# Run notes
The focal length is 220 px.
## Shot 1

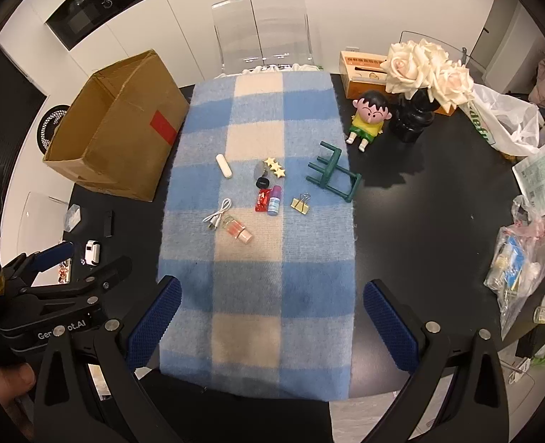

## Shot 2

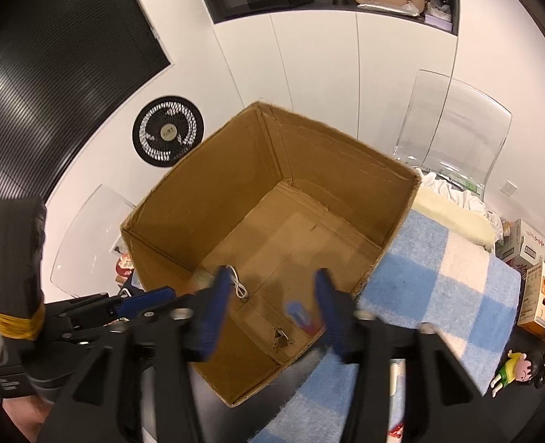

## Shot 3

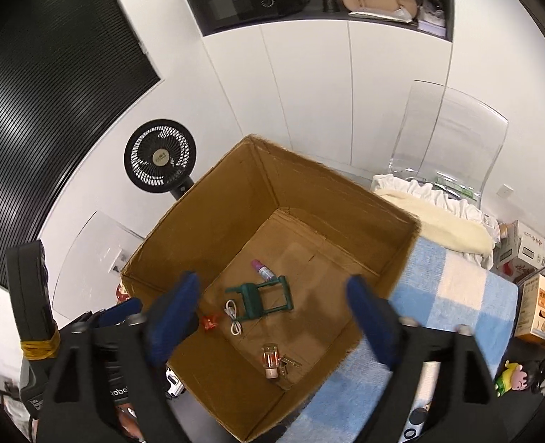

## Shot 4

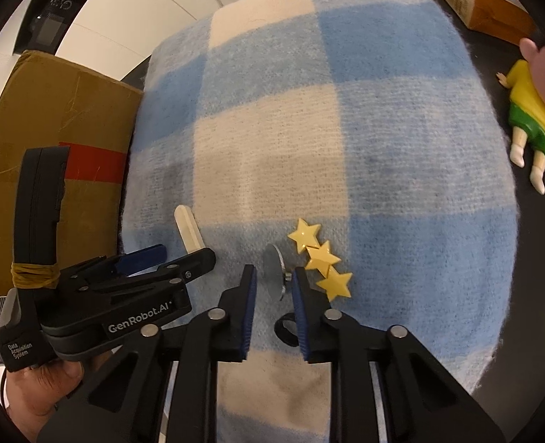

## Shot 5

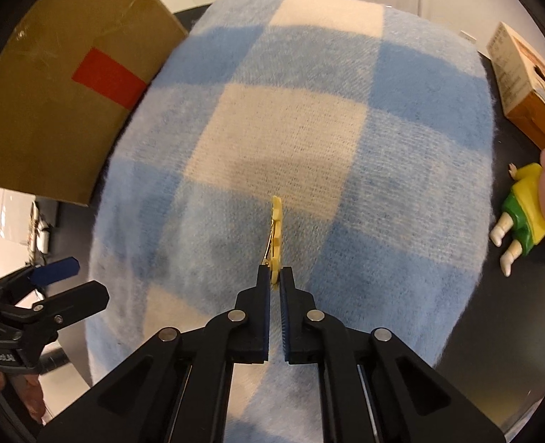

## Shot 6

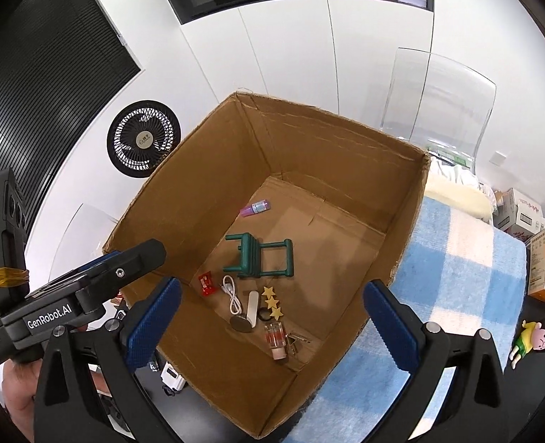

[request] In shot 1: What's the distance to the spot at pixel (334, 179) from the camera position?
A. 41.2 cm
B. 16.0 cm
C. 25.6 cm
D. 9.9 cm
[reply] A. 41.2 cm
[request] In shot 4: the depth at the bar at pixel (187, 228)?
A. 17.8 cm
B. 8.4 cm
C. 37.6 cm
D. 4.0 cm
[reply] A. 17.8 cm
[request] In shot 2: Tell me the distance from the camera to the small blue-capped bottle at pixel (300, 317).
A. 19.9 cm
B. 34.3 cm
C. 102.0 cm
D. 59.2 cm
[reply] B. 34.3 cm
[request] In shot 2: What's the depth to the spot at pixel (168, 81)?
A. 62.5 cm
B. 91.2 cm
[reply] B. 91.2 cm
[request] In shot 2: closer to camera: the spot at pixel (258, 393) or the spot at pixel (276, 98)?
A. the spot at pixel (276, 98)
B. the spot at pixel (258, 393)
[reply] B. the spot at pixel (258, 393)
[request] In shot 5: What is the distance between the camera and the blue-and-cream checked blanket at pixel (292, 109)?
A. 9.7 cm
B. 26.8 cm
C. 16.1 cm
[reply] C. 16.1 cm
